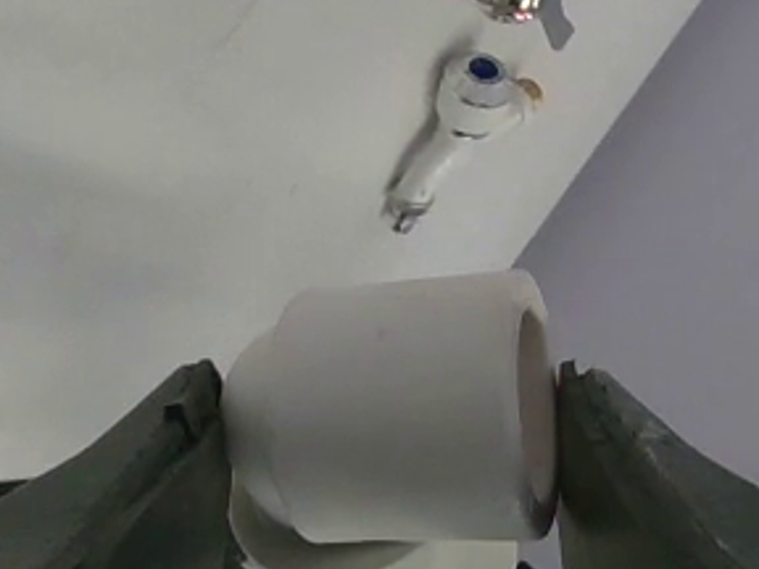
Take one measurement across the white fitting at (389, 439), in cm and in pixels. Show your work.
Actual span ≈ 3.2 cm
Edge pixels: (385, 286), (392, 538)
Apparent span = √((392 − 385)² + (538 − 286)²) = 252 px
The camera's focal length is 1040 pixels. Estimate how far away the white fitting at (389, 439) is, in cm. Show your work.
Depth = focal length × actual span / apparent span = 1040 × 3.2 / 252 = 13.2 cm
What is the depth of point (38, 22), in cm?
30.6
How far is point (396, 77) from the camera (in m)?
0.499
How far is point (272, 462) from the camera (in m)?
0.126
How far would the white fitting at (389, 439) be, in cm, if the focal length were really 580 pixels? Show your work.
Depth = focal length × actual span / apparent span = 580 × 3.2 / 252 = 7.4 cm
